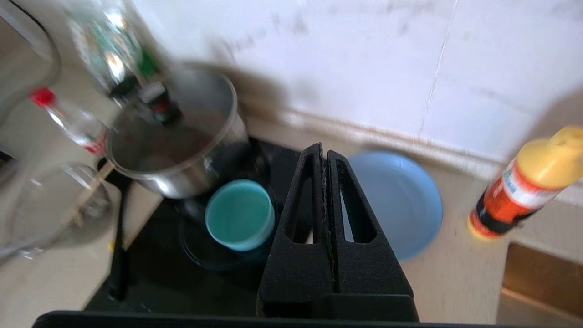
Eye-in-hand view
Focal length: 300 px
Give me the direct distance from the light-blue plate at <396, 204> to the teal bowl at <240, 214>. About 27.6 centimeters
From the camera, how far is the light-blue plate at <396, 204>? About 50.4 centimeters
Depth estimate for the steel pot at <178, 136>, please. About 53.8 centimeters
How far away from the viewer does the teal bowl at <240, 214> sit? About 53.7 centimeters
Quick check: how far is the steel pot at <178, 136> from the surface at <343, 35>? About 33.3 centimeters
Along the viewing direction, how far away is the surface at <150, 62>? About 67.2 centimeters
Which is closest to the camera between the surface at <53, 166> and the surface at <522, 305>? The surface at <522, 305>
